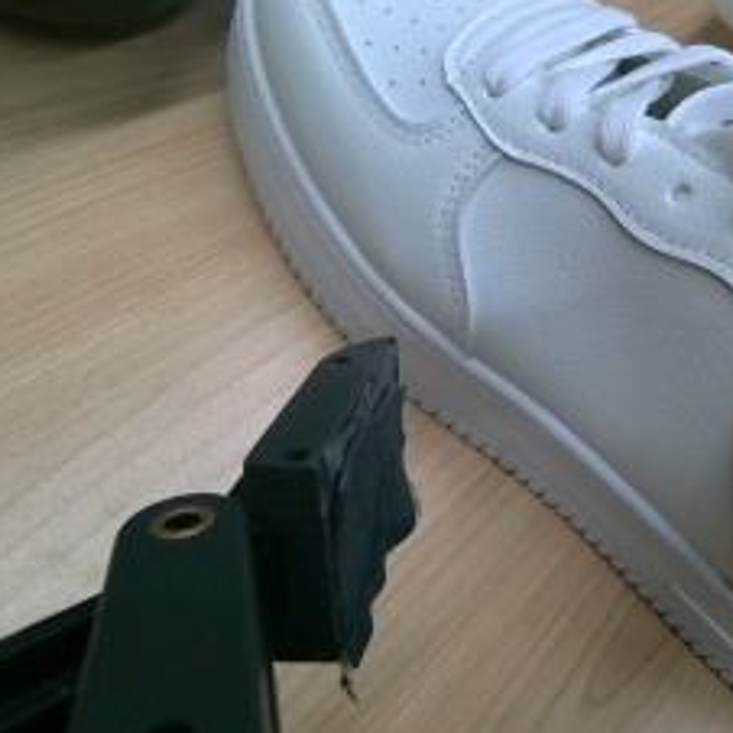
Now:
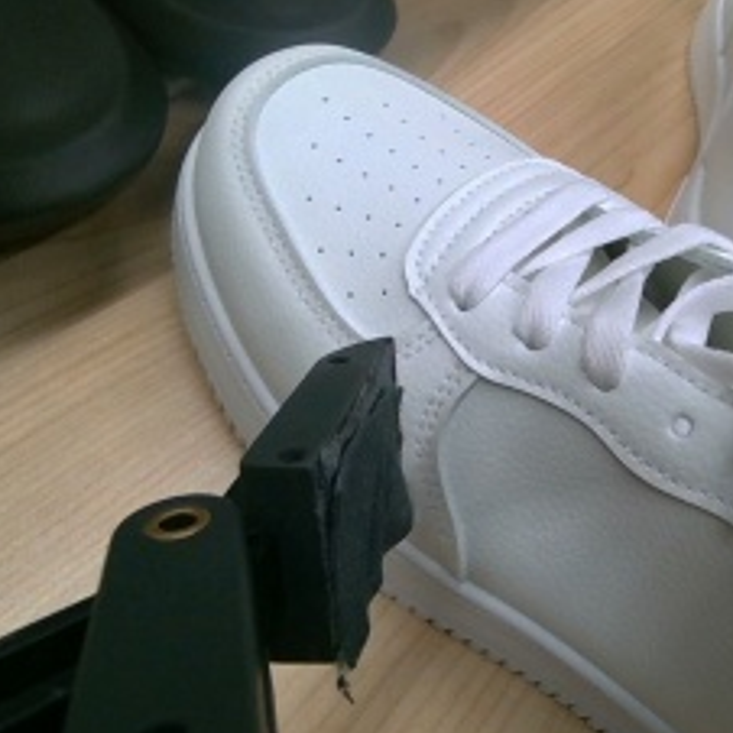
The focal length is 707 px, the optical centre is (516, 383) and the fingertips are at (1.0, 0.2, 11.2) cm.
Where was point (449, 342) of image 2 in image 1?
[478, 124]
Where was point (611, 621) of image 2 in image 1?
[603, 390]
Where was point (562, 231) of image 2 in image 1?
[589, 44]
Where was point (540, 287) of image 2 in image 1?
[564, 80]
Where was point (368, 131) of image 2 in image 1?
out of view
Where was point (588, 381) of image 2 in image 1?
[601, 157]
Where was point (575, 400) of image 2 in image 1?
[588, 174]
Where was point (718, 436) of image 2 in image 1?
[713, 200]
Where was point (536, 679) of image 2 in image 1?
[531, 477]
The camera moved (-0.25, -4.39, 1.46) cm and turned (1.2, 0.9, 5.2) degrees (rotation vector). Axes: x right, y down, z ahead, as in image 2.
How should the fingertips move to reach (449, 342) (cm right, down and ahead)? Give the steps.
In image 1: (478, 124)
Lens distortion: small
Without the rotation = (478, 124) rotated by (-1.2, -0.9, -5.2) degrees = (445, 145)
Disparity in y = 145 - 342 = -197 px
Pixels from centre = 145 - 383 = -238 px
Depth = (focal length * move down - pixels from centre * move ahead) / disparity = (707 * (-4.39) - (-238) * 1.46) / (-197) = (-3103.73 - (-347.48)) / (-197) = -2756.25 / (-197) = 14.0 cm
Right of the camera = (x - centre x) * depth / focal length = (449 - 516) * 14.0 / 707 = -1.3 cm
Down from the camera = (y - centre y) * depth / focal length = (342 - 383) * 14.0 / 707 = -0.8 cm
From the fingertips = (right, down, depth) - fingertips = (-1.3, -0.8, 14.0) - (1.0, 0.2, 11.2) = (-2.3, -1.0, 2.8) cm
If I closed now, would that point be between the fingertips? no
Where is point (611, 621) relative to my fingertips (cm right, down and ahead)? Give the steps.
In image 1: (603, 390)
Lens distortion: small
Without the rotation = (603, 390) rotated by (-1.2, -0.9, -5.2) degrees = (593, 397)
Disparity in y = 397 - 621 = -224 px
Pixels from centre = 397 - 383 = 14 px
Depth = (focal length * move down - pixels from centre * move ahead) / disparity = (707 * (-4.39) - 14 * 1.46) / (-224) = (-3103.73 - 20.44) / (-224) = -3124.17 / (-224) = 13.9 cm
Right of the camera = (x - centre x) * depth / focal length = (611 - 516) * 13.9 / 707 = 1.9 cm
Down from the camera = (y - centre y) * depth / focal length = (621 - 383) * 13.9 / 707 = 4.7 cm
From the fingertips = (right, down, depth) - fingertips = (1.9, 4.7, 13.9) - (1.0, 0.2, 11.2) = (0.9, 4.5, 2.7) cm
If I closed now, would that point be between the fingertips? no
